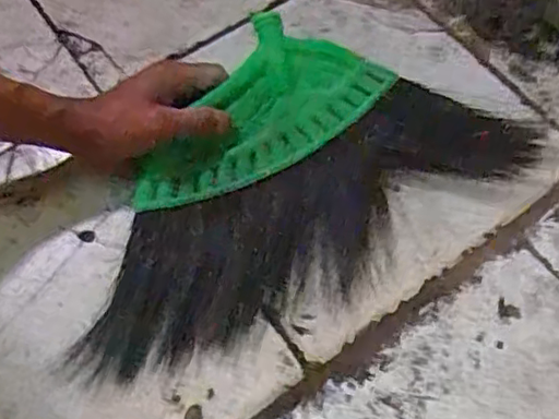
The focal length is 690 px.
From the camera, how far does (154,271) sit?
0.530m

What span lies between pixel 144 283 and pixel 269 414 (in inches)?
5.32

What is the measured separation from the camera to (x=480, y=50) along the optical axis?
2.088ft

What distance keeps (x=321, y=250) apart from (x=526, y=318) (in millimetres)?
163

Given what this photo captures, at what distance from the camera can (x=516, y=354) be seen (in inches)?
19.99

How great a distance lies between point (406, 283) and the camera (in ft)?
1.742

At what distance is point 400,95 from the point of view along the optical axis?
58.4 centimetres

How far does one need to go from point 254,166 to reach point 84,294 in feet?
0.536

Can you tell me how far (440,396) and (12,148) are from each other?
0.395m

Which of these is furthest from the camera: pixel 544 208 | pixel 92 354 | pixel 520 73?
pixel 520 73

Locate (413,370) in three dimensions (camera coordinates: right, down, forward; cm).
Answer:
(9.7, 11.7, 50.3)

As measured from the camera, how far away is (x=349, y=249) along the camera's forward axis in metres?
0.542

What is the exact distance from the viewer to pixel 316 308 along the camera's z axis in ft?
1.717

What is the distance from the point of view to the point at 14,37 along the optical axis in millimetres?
646

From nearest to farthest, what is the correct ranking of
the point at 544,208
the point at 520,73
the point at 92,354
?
the point at 92,354 < the point at 544,208 < the point at 520,73

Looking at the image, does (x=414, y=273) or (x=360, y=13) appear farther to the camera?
(x=360, y=13)

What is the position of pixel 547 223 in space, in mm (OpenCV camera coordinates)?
(217, 11, 555)

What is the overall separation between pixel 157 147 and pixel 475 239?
0.261 m

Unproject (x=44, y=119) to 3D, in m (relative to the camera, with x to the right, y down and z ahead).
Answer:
(-0.174, -0.067, 0.511)

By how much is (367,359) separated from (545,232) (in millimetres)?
181

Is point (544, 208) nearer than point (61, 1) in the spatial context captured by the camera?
Yes

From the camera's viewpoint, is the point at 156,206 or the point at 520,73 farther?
the point at 520,73

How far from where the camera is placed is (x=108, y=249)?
1.779 feet
